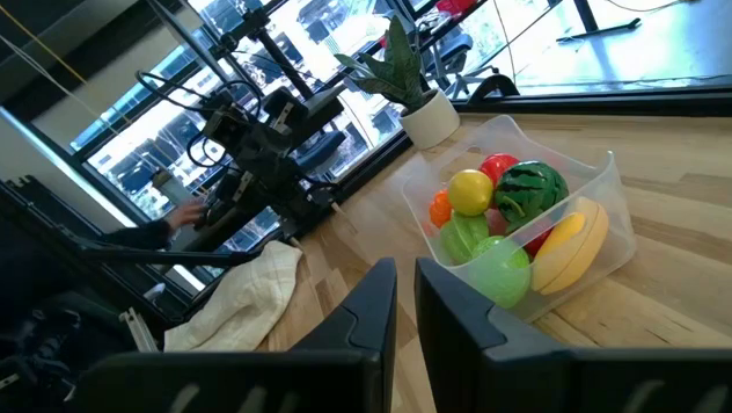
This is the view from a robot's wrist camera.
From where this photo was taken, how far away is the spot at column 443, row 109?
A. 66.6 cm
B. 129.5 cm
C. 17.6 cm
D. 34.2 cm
A. 66.6 cm
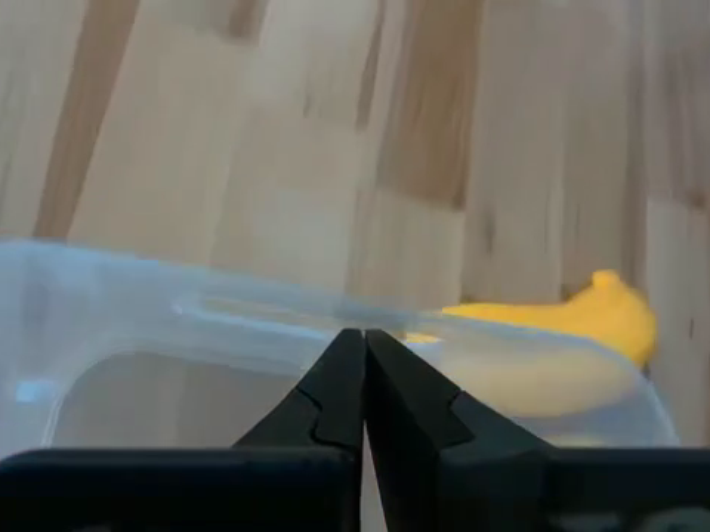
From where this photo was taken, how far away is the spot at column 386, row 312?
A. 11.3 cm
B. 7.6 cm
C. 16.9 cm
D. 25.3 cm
C. 16.9 cm
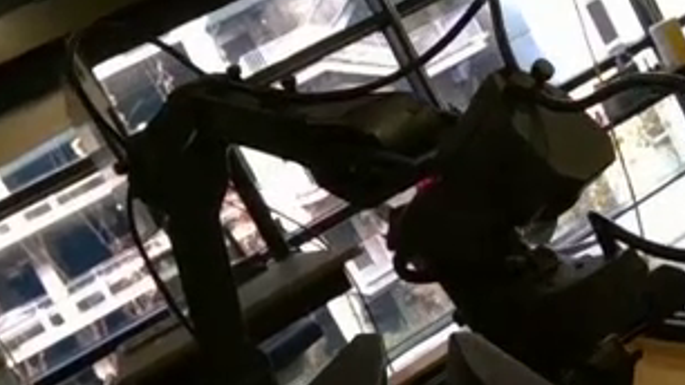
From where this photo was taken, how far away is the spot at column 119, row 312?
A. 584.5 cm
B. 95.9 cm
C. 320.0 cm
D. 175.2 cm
C. 320.0 cm
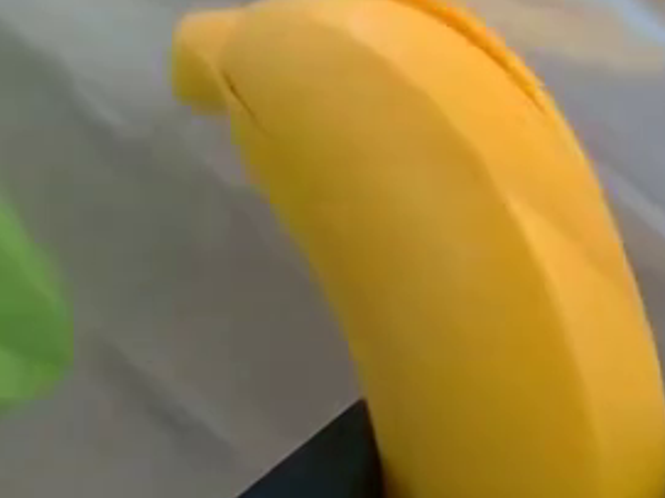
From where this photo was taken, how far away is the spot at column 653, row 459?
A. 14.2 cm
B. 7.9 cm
B. 7.9 cm
